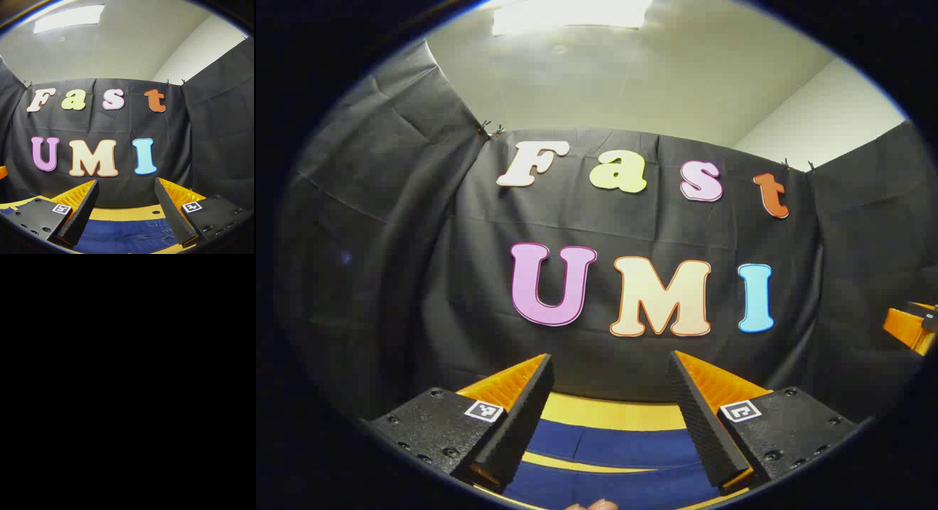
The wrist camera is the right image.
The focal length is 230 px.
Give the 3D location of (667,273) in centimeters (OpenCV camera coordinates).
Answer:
(23.1, 6.9, 74.1)

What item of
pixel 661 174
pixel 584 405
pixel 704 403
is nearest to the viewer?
pixel 704 403

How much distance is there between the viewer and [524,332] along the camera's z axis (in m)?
0.779

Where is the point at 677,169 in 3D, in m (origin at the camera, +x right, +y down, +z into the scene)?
(0.308, -0.385, 0.812)

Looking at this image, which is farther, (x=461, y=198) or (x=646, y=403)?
(x=461, y=198)

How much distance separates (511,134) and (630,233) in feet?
2.734

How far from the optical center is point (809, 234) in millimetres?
693

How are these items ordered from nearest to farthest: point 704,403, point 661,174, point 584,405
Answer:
point 704,403, point 584,405, point 661,174

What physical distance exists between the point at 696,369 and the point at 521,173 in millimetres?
969

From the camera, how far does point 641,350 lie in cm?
71.2

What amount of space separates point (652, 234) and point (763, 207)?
20.11 inches

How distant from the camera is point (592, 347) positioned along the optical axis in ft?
2.416

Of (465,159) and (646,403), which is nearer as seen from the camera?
(646,403)

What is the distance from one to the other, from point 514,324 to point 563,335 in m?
0.194

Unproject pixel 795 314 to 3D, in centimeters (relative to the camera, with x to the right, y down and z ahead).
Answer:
(79.2, 27.3, 64.7)

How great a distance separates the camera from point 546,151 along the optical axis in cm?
88.4

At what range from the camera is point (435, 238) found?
0.833 metres

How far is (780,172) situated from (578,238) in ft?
3.308

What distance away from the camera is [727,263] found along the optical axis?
28.32 inches

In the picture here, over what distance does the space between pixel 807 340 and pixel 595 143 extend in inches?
52.62

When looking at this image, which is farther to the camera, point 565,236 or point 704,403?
point 565,236

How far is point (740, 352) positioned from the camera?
660 mm

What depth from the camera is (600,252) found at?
2.532 feet
